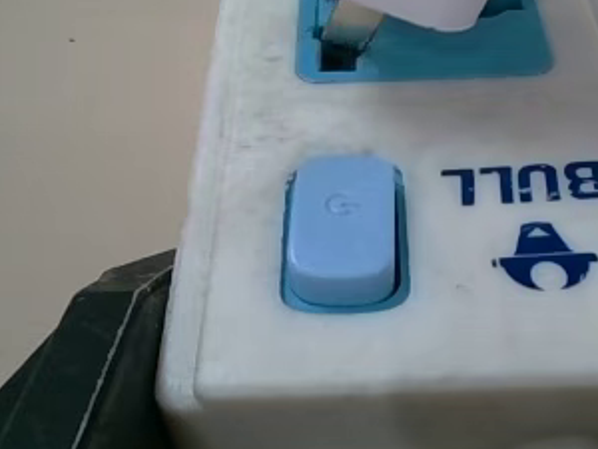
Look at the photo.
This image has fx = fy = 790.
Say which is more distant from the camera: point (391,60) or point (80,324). point (391,60)
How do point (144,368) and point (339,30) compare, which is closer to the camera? point (144,368)
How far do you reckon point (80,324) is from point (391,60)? approx. 0.05 meters
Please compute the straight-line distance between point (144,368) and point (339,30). approx. 0.05 meters
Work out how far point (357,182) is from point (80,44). approx. 0.11 meters
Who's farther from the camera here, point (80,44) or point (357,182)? point (80,44)
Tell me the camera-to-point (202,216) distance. approx. 0.08 meters
